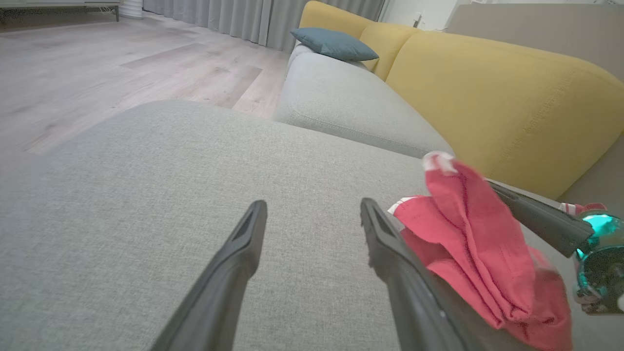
Depth estimate for the yellow backrest near x=487, y=97, please. [cm]

71.7 centimetres

Give a pixel on the blue pillow, and its distance along the optical axis in cm.

x=333, y=43, 154.7 centimetres

How far is point x=135, y=77 from me, looking through this camera? [cm]

130.5 centimetres

